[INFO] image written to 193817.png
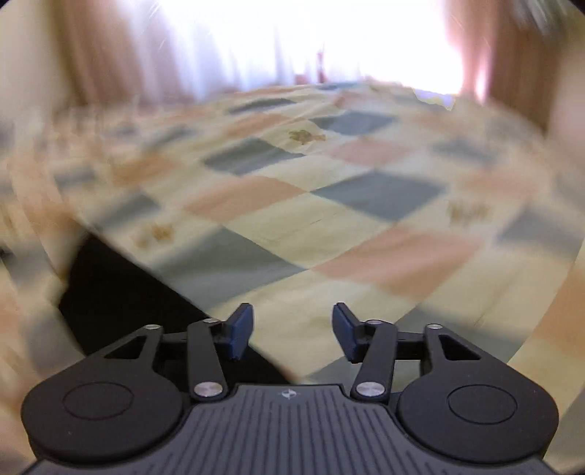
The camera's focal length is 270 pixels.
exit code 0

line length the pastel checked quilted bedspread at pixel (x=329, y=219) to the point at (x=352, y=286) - 10.8cm
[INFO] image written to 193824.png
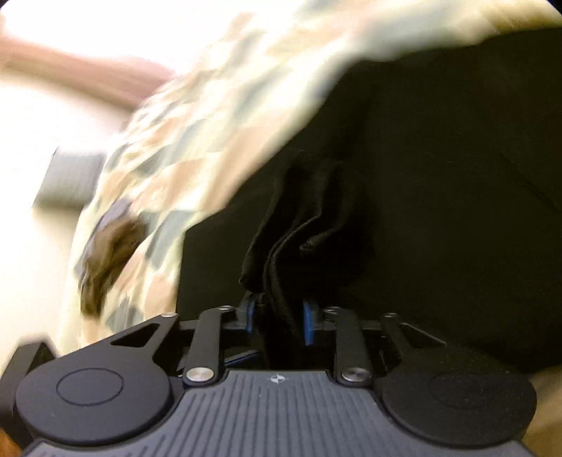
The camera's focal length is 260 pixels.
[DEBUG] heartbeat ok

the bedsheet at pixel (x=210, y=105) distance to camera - 41.7cm
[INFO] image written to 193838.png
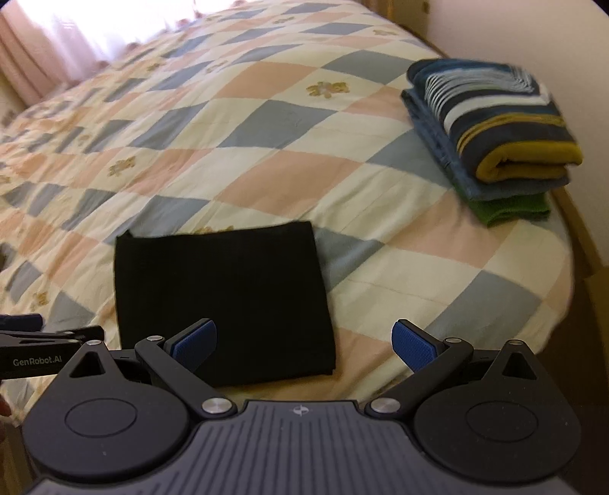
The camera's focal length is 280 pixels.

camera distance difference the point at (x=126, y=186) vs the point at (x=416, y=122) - 8.5cm
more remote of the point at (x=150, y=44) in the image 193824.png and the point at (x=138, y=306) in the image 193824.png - The point at (x=150, y=44) in the image 193824.png
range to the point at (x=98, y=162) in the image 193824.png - 124.8cm
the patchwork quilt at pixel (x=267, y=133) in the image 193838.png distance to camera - 46.8cm
